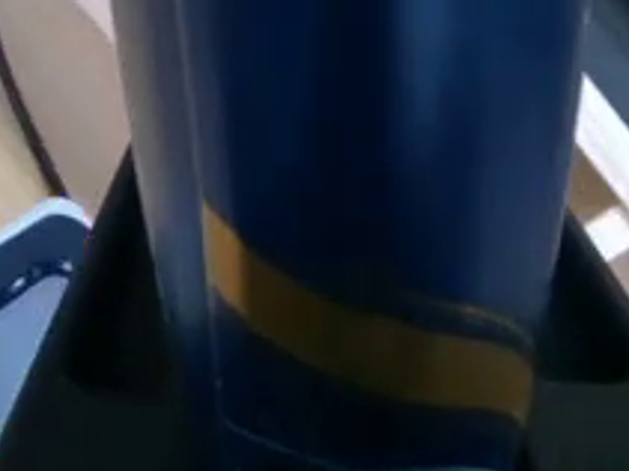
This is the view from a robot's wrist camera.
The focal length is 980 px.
Can you tell how far the spot at pixel (x=573, y=448) is from the camera? No need to be exact. -> 8 centimeters
Give me the depth of the spot at pixel (x=55, y=222). No need to be exact. -> 20 centimeters
What depth would a depth sensor at the camera report for the spot at pixel (x=4, y=290)? No need to be exact. -> 18 centimeters
